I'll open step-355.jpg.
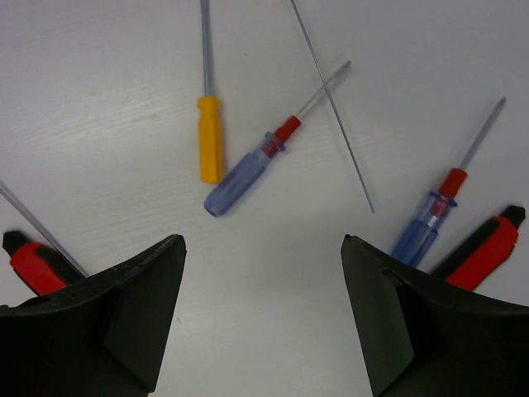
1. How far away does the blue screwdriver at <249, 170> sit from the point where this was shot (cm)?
25.8
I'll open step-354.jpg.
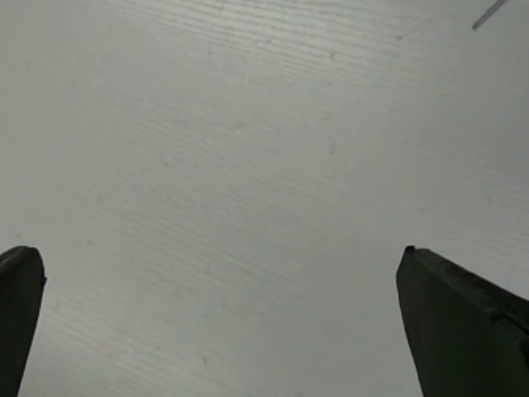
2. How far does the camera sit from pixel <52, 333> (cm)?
36.2
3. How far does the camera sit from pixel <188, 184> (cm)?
34.8
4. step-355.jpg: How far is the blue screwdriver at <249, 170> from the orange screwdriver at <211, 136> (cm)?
3.9
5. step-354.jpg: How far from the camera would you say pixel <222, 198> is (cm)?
34.3
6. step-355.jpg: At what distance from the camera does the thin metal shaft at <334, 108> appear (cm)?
26.6
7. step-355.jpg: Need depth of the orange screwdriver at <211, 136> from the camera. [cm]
25.3
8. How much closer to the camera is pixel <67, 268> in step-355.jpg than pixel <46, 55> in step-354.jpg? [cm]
10.5
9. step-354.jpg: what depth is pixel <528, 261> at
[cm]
30.6
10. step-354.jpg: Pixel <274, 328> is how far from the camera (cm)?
33.2
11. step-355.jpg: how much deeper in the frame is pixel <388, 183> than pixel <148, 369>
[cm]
17.1
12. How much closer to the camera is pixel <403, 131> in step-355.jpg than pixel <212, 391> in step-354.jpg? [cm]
6.8
